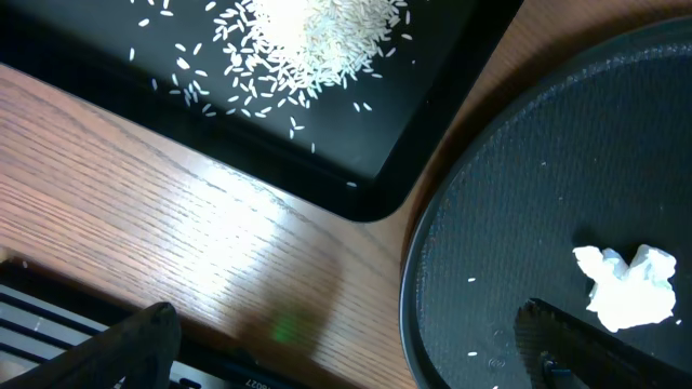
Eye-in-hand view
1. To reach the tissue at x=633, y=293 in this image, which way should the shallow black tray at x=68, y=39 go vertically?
Down.
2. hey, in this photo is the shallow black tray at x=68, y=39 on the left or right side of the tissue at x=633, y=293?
Left.
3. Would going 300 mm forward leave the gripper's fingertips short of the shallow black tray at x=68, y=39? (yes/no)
No.
